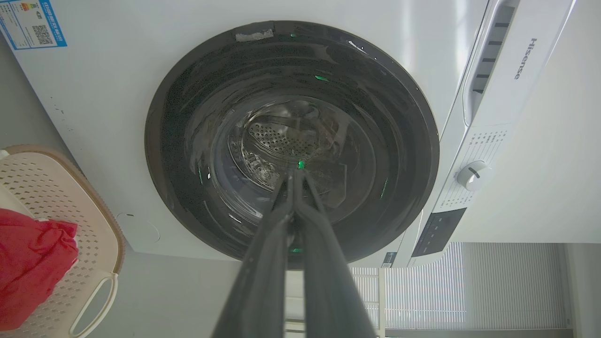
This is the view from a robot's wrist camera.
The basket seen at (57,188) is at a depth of 37 centimetres.
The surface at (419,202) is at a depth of 41 centimetres.
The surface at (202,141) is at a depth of 40 centimetres.
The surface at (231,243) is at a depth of 52 centimetres.
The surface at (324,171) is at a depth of 49 centimetres.
